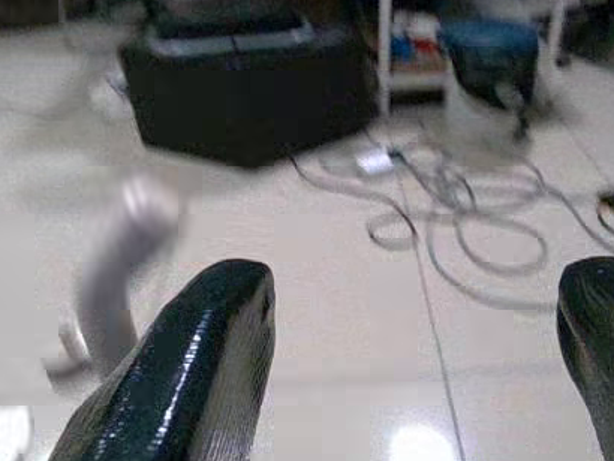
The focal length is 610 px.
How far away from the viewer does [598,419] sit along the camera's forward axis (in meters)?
0.086

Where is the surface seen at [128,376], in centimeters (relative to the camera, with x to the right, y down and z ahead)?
(-1.9, 1.6, 6.7)

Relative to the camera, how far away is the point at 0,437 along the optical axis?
100.4 centimetres

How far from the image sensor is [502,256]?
1282 millimetres

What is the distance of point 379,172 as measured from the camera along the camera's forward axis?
1.563 metres

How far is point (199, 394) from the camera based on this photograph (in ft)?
0.217

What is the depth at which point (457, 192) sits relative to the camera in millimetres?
1490

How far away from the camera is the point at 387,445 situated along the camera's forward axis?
37.18 inches

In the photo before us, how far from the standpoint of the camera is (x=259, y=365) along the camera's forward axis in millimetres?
95

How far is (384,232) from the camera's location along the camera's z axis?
4.538ft
